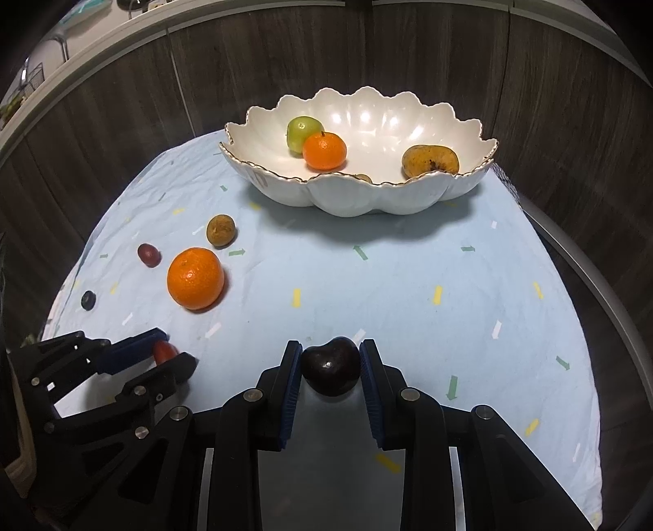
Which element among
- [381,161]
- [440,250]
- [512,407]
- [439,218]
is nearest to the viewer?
[512,407]

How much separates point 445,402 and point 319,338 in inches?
3.39

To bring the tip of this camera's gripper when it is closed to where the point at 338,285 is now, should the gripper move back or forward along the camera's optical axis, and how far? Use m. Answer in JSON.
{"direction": "forward", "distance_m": 0.046}

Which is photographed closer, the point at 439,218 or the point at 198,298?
the point at 198,298

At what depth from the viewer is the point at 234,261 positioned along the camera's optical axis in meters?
0.196

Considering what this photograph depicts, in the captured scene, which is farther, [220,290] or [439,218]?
[439,218]

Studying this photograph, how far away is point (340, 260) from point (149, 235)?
0.216 metres

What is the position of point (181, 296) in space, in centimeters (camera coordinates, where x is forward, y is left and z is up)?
(15.2, 10.3, -1.0)

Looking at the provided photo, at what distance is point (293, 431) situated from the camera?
118 millimetres

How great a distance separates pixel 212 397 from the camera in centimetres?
13.0

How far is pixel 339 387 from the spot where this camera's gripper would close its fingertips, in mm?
27

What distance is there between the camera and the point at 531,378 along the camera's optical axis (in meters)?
0.117

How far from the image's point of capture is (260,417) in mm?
69

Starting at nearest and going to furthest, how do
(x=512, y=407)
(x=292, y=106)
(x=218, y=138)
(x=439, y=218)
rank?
(x=512, y=407) < (x=439, y=218) < (x=292, y=106) < (x=218, y=138)

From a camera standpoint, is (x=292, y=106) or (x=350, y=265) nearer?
(x=350, y=265)

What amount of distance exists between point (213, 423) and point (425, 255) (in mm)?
177

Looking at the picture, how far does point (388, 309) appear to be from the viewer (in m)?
0.161

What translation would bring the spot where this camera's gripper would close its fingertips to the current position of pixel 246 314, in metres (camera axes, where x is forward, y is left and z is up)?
(0.036, 0.059, 0.013)

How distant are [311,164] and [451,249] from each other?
16.5cm

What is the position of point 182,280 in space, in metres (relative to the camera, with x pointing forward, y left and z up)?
(0.150, 0.101, 0.000)

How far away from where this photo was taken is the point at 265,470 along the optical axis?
0.342ft

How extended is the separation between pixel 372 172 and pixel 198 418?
0.855 feet

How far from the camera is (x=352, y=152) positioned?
11.17 inches

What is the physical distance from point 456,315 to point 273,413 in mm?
133

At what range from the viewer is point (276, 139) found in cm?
28.1

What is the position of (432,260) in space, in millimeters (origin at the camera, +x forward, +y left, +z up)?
(182, -78, 16)

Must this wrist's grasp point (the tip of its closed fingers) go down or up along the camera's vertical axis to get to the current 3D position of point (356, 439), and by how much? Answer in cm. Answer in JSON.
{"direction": "down", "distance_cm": 4.8}
